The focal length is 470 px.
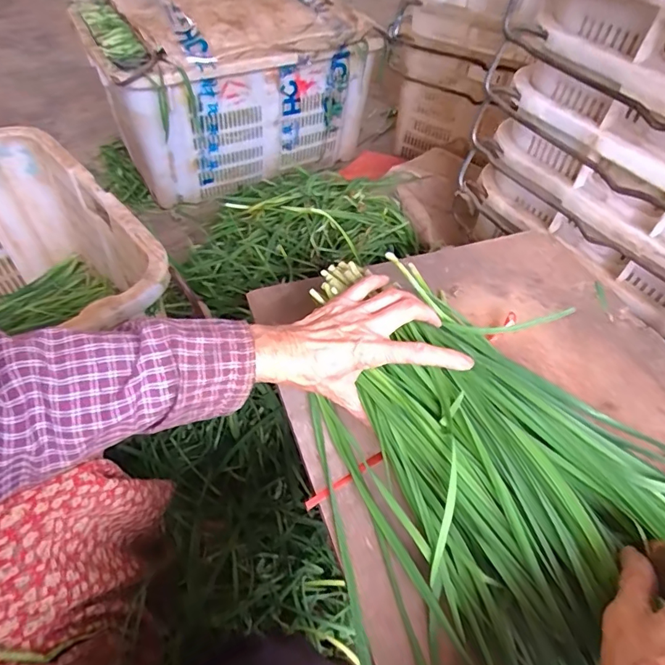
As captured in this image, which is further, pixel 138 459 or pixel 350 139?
pixel 350 139

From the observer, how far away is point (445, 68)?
116.2 centimetres

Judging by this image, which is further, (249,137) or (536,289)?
(249,137)

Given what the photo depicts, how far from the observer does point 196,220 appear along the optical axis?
1.114m

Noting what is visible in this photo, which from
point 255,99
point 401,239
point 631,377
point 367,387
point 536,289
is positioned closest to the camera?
point 367,387

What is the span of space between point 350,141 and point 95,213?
83.0cm

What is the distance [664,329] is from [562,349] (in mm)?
187

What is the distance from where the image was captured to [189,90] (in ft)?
2.992

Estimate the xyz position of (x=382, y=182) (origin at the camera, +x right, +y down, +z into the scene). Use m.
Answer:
(0.103, -0.314, 0.971)

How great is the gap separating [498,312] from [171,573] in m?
0.530

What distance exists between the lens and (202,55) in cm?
90.6

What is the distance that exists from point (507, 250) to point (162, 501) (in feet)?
1.752

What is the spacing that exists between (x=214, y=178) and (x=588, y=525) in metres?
1.046

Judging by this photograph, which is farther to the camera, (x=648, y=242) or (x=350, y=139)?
(x=350, y=139)

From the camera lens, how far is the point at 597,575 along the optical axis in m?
0.307

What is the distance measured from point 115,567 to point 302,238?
1.917ft

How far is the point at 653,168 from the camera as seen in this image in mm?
537

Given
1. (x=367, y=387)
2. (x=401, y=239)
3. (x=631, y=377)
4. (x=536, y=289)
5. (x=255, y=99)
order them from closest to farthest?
(x=367, y=387) < (x=631, y=377) < (x=536, y=289) < (x=401, y=239) < (x=255, y=99)

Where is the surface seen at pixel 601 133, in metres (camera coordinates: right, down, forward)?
(0.327, -0.243, 0.572)

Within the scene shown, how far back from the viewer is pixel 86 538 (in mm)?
433

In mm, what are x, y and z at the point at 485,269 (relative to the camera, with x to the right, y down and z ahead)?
(189, -79, 582)

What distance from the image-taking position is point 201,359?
34.4 centimetres

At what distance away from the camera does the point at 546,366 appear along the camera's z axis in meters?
0.497
